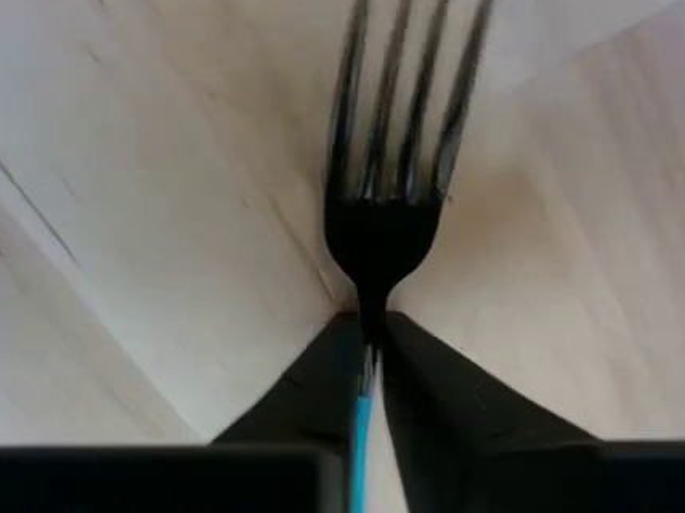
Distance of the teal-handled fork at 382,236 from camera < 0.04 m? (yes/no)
no
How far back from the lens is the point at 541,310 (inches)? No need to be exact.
3 in from the camera.
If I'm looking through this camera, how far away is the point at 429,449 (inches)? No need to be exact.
The point at 429,449 sits about 3 in away.
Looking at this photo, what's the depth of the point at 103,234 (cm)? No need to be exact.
Approximately 8 cm.
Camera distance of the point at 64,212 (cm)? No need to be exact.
Depth: 8 cm.
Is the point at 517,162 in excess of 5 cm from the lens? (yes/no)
yes
